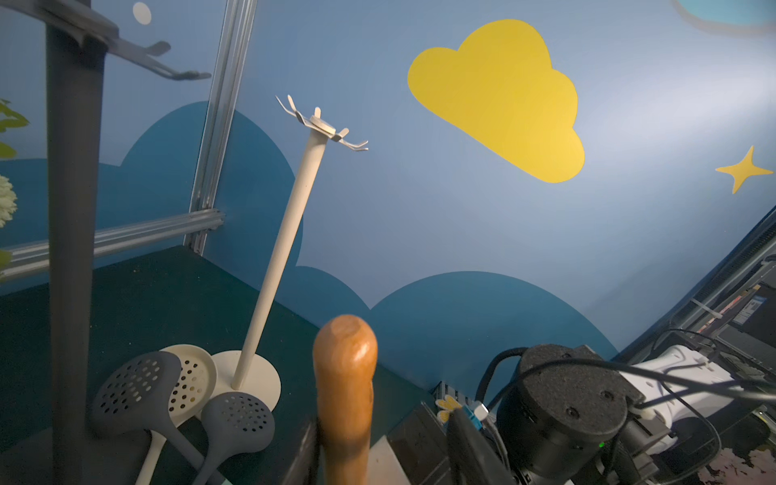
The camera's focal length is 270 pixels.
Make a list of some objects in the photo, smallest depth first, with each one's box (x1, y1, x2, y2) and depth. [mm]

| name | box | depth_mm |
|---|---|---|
| dark gray utensil stand | [0, 0, 210, 485] | 114 |
| gray slotted spoon | [91, 352, 229, 485] | 319 |
| gray slotted spoon | [192, 392, 275, 485] | 355 |
| cream slotted spoon | [135, 344, 217, 485] | 394 |
| white utensil stand | [213, 96, 368, 410] | 415 |

